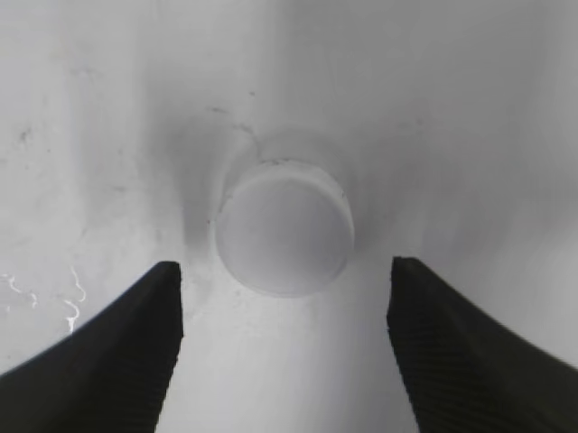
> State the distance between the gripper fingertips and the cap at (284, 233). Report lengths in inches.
0.6 in.
